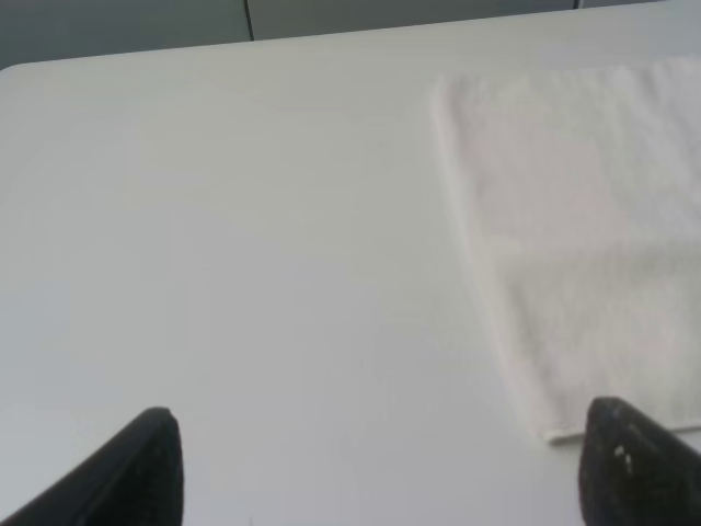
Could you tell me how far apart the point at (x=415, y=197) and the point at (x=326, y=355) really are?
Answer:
That's roughly 15.3 centimeters.
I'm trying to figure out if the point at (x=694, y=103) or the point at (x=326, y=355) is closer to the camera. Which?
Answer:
Pretty sure it's the point at (x=326, y=355).
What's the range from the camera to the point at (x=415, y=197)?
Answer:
51.2 centimeters.
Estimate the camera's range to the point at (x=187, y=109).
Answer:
Close to 58.5 centimeters.
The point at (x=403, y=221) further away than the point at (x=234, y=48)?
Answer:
no
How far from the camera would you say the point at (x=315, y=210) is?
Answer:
It's about 50.5 centimeters away.
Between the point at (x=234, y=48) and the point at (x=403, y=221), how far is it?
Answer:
Somewhere around 27.0 centimeters.
